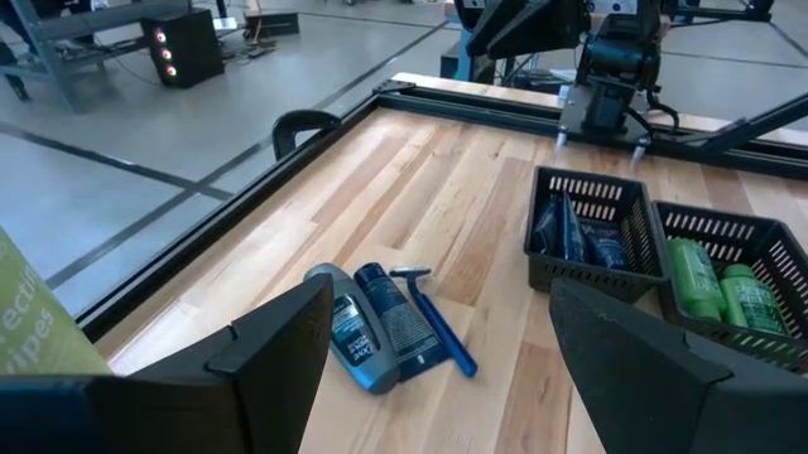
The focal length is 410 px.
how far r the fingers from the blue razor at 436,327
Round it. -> About 0.23 meters.
